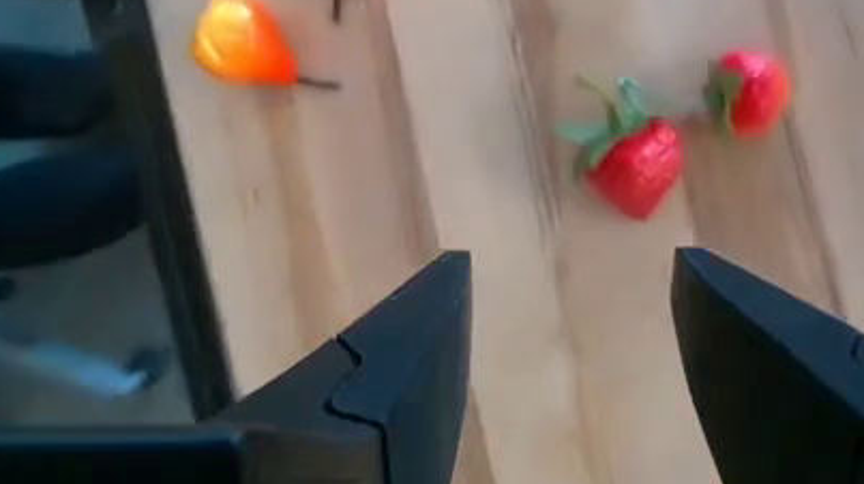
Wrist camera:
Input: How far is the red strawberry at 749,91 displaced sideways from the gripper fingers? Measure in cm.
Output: Just about 5.9 centimetres to the right.
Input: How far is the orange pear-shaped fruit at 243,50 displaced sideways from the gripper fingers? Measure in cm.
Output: Just about 10.2 centimetres to the left.
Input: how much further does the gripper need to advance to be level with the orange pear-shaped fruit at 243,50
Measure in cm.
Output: That'd be 13.2 centimetres.
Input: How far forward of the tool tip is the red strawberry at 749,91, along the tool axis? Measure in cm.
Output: That'd be 10.6 centimetres.
